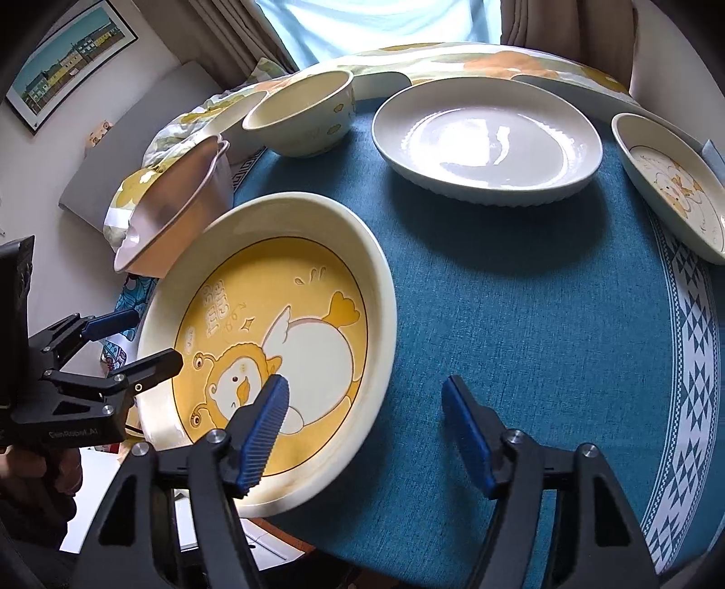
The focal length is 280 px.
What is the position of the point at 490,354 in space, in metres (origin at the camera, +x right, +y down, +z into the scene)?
(0.062, 0.022, 0.125)

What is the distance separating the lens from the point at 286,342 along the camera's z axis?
0.157m

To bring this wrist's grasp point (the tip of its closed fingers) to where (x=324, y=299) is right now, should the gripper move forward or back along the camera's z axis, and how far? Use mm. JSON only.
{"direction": "forward", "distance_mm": 31}

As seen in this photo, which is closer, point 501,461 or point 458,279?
point 501,461

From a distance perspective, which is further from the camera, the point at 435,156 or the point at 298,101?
the point at 298,101

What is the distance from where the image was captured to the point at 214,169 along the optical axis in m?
0.178

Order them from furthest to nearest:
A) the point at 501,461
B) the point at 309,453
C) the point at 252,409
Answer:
the point at 309,453
the point at 252,409
the point at 501,461

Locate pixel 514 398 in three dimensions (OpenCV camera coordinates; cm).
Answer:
(7.1, 4.2, 11.2)

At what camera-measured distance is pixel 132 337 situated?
0.745 feet

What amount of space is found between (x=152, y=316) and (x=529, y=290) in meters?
0.260

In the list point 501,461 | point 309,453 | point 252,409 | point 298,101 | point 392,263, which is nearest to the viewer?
point 501,461

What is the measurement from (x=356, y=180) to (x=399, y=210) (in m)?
0.052

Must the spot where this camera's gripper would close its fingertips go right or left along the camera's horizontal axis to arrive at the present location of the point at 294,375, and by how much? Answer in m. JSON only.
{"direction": "left", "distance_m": 0.039}

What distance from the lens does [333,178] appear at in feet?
0.686

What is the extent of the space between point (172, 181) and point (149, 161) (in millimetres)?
977

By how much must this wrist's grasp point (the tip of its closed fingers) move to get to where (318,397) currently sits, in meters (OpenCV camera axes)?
(-0.025, 0.010, 0.010)

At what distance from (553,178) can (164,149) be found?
1.284 meters

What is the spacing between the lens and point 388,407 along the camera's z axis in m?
0.130

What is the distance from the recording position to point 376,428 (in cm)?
12.7

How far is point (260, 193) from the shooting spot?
234 millimetres

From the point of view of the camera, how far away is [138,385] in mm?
115

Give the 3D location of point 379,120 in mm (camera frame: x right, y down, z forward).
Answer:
(12, -149, 183)

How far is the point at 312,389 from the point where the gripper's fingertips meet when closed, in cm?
3.1

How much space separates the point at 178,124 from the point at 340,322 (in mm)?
1265

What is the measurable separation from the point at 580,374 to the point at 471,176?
0.140 metres

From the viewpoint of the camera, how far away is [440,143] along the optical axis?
0.603 feet

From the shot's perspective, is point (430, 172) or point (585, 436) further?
point (430, 172)
